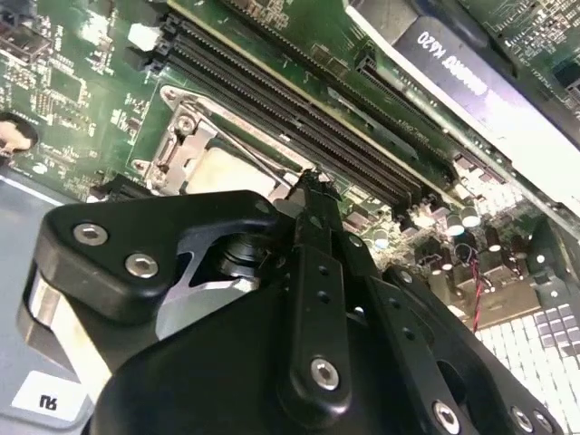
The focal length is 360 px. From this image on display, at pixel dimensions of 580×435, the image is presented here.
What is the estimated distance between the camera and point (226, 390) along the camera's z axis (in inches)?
2.34

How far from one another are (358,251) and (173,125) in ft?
0.361

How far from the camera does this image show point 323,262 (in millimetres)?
94

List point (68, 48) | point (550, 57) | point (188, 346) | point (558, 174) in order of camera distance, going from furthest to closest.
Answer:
point (68, 48)
point (550, 57)
point (558, 174)
point (188, 346)

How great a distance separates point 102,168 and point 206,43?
0.109m

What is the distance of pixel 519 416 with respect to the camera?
76 mm

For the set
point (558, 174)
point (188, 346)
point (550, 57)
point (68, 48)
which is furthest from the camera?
point (68, 48)

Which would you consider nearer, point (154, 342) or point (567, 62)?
point (154, 342)

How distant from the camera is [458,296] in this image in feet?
0.709

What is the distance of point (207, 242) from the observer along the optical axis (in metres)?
0.095

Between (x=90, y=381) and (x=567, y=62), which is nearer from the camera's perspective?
(x=90, y=381)

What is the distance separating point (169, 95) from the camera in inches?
6.61

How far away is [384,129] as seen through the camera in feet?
0.482

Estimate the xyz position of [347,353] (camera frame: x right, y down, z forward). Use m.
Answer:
(0.011, 0.027, 0.069)

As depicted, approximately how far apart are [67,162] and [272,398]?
0.208 m

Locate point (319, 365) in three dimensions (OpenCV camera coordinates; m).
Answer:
(0.006, 0.027, 0.064)

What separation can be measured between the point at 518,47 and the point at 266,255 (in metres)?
0.118

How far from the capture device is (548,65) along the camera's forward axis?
131 millimetres

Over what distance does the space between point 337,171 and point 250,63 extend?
0.067 meters

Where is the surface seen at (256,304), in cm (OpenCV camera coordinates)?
(-0.7, 2.0, 8.0)

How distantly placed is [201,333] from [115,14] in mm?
139

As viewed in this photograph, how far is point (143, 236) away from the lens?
7.7cm
